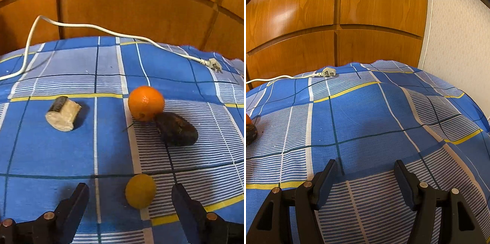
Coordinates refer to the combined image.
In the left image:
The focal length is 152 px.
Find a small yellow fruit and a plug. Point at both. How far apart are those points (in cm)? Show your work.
Small yellow fruit: at (140, 190), depth ≈ 11.6 cm
Plug: at (214, 64), depth ≈ 26.6 cm
Offset across the image ≈ 28.1 cm
Depth offset = 26.6 - 11.6 = 15.0 cm
Total distance = √(offset across the image² + depth offset²) = √(28.1² + 15.0²) = 31.9 cm
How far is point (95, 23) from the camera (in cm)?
27.1
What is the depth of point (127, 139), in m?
0.163
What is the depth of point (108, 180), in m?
0.136
